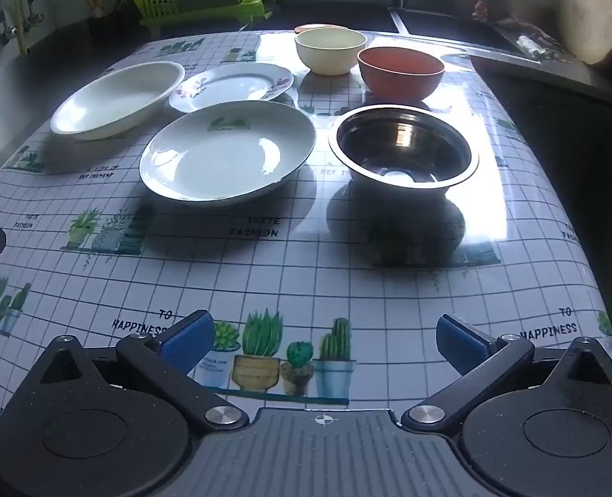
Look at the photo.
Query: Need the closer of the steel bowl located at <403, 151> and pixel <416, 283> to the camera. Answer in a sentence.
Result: In the depth comparison of the steel bowl located at <403, 151> and pixel <416, 283>, the closer one is pixel <416, 283>.
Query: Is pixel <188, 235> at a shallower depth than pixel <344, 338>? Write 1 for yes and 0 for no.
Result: 0
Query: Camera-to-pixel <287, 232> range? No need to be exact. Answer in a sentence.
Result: The range from the camera to pixel <287, 232> is 28 cm.
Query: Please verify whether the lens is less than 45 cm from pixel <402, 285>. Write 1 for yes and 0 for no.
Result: 1
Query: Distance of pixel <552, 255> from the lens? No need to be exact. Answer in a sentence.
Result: From the viewpoint of this photo, pixel <552, 255> is 23 cm away.
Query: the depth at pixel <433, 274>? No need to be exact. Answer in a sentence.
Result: From where the picture was taken, pixel <433, 274> is about 24 cm away.
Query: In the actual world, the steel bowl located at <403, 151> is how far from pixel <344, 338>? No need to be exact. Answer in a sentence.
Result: Taking depth into account, the steel bowl located at <403, 151> and pixel <344, 338> are 20 cm apart.
